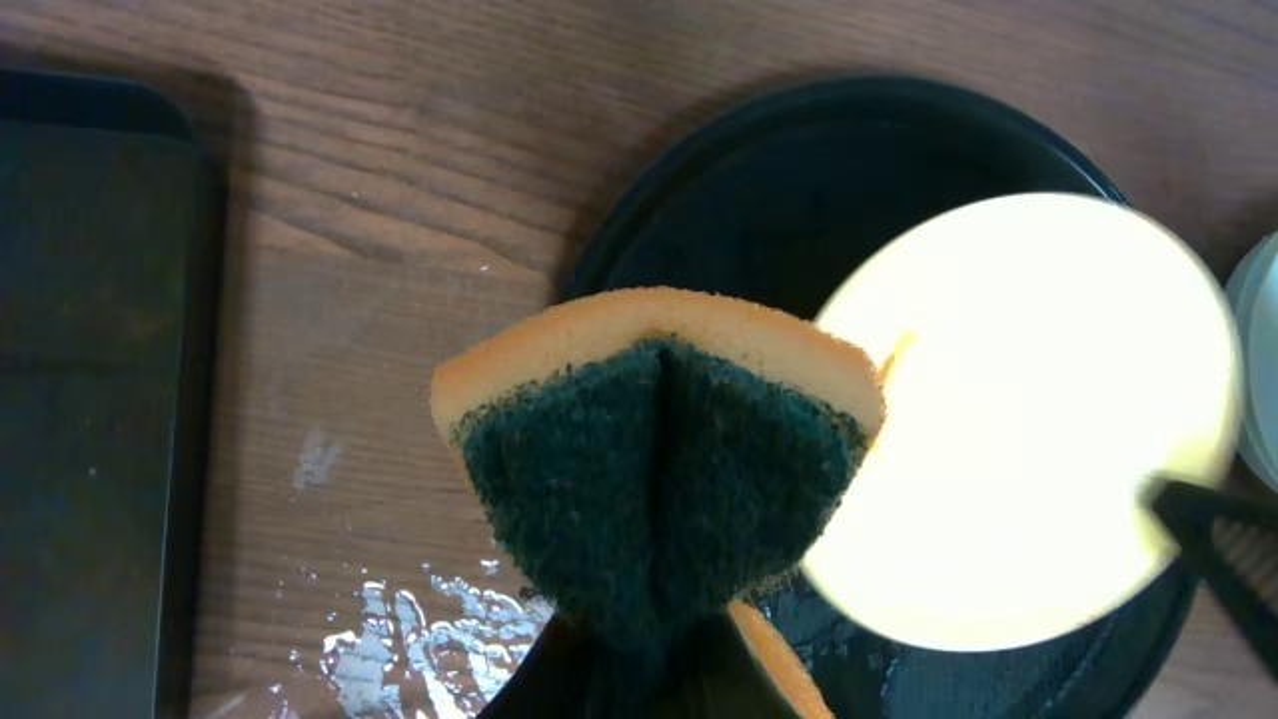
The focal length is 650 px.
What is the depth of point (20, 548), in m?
0.246
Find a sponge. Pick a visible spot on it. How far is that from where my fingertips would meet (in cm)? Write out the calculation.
Where the fingertips would meet: pixel (638, 589), depth ≈ 9.5 cm
Sponge: pixel (659, 420), depth ≈ 6.9 cm
Ahead = object depth − fingertip depth = 6.9 − 9.5 = -2.6 cm
Right of the fingertips ≈ 0.3 cm
Down from the fingertips ≈ -2.7 cm
Straight-line distance = √(ahead² + right² + down²) = √((-2.6)² + 0.3² + (-2.7)²) = 3.8 cm
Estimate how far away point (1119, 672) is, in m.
0.340
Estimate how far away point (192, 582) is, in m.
0.260
